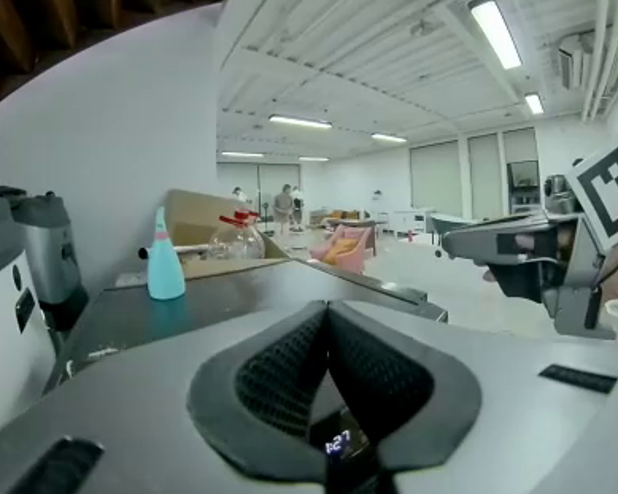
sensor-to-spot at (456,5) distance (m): 1.1
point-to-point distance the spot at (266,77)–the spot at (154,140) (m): 1.9
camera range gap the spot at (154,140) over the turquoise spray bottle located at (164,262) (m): 0.8
